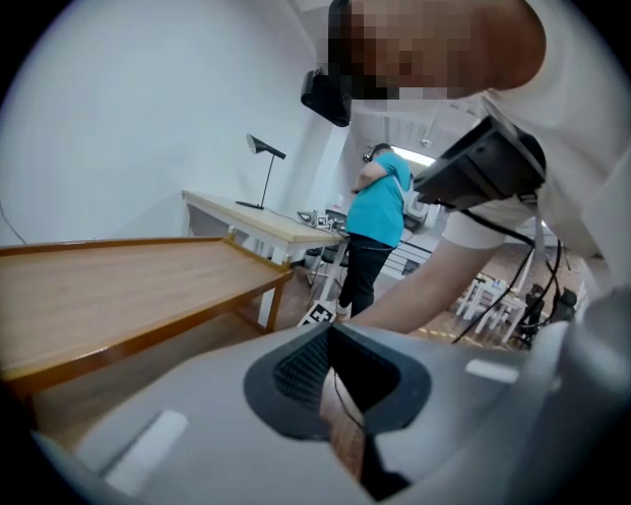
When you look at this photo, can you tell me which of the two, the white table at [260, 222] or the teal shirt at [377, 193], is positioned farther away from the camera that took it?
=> Of the pair the white table at [260, 222] and the teal shirt at [377, 193], the one farther out is the teal shirt.
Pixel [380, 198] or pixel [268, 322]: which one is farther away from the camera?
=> Seen from the camera, of pixel [380, 198] and pixel [268, 322] the further one is pixel [380, 198].
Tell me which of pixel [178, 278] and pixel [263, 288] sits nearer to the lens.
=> In the comparison between pixel [178, 278] and pixel [263, 288], the closer to the camera is pixel [178, 278].
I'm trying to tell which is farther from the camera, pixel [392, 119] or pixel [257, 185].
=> Comparing pixel [392, 119] with pixel [257, 185], the object at greater depth is pixel [392, 119].
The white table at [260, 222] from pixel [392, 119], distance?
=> The segment joining the white table at [260, 222] and pixel [392, 119] has a length of 293.9cm.
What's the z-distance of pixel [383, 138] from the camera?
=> The distance from the camera to pixel [383, 138] is 257.4cm.
